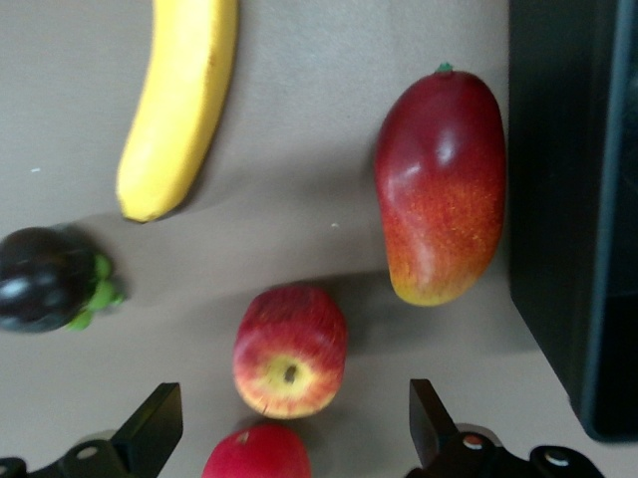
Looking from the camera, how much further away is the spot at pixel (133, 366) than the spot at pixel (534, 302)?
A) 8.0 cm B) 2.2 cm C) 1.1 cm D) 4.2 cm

A)

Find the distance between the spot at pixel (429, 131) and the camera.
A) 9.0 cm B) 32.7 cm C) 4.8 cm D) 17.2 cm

D)

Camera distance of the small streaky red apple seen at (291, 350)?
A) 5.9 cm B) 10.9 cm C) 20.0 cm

C)

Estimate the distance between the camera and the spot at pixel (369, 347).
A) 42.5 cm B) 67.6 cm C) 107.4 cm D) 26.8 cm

D)

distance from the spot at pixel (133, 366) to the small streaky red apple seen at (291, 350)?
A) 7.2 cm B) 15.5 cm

B)

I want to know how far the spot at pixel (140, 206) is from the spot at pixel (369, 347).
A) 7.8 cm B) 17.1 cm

B)

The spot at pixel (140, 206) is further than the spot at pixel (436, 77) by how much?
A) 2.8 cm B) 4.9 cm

A)

